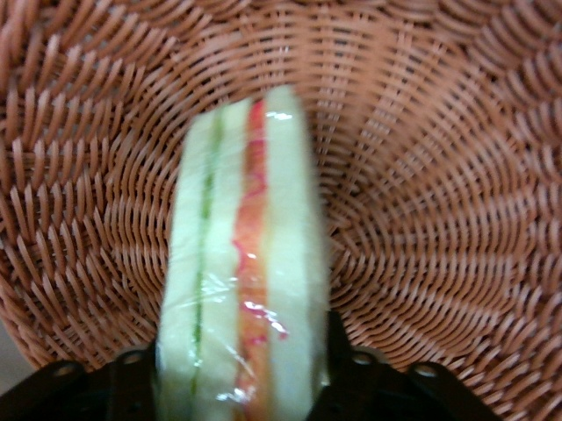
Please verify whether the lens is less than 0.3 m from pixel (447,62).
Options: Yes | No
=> Yes
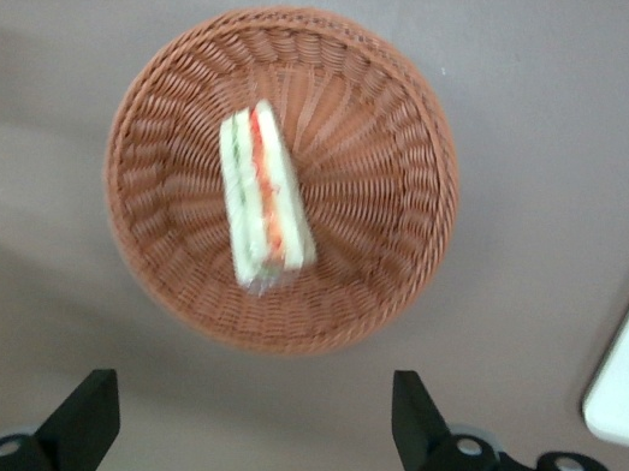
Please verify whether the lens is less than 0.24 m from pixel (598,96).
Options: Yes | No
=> No
